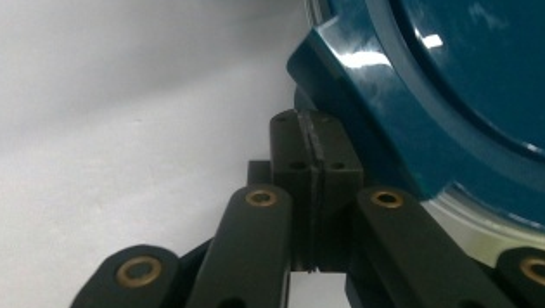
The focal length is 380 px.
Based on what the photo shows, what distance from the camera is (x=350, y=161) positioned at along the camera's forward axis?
0.09 m

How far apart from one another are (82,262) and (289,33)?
12.3 centimetres

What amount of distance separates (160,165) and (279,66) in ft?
0.21

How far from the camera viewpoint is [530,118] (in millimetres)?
111

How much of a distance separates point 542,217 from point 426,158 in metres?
0.05

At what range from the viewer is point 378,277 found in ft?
0.23

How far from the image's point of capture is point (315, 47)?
3.71 inches

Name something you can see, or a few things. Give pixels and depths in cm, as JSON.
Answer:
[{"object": "lid", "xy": [500, 56], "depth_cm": 9.7}]

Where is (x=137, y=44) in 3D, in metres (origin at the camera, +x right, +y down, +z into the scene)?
(-0.054, -0.044, 0.150)

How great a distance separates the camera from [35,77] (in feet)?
0.45

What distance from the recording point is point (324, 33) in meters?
0.09

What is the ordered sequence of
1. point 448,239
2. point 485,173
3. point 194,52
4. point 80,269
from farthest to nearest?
point 194,52 > point 80,269 > point 485,173 > point 448,239

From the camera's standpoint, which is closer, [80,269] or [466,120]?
[466,120]

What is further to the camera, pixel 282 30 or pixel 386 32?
pixel 282 30

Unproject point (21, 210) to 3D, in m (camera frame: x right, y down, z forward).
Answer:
(-0.085, 0.019, 0.127)

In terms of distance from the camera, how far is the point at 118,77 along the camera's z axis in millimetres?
145

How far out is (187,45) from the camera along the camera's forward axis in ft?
0.51
